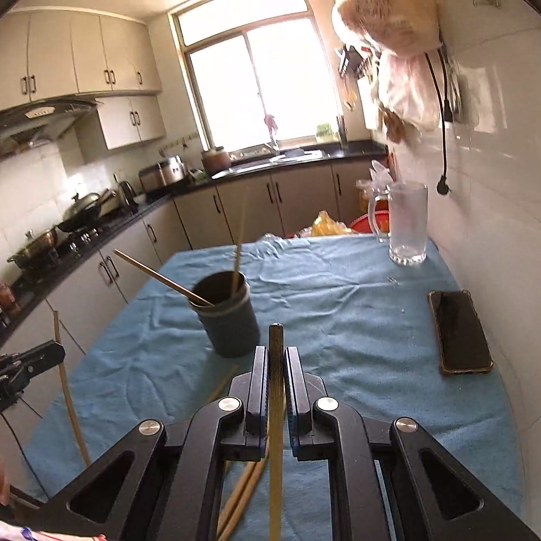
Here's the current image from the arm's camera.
Q: Could you check if the holder @ <226, 320> is to the left or right of the black phone @ <460, 330> in this image?
A: Left.
Q: Assess: is the holder @ <226, 320> too wide for a finger spread of 3cm?
A: Yes.
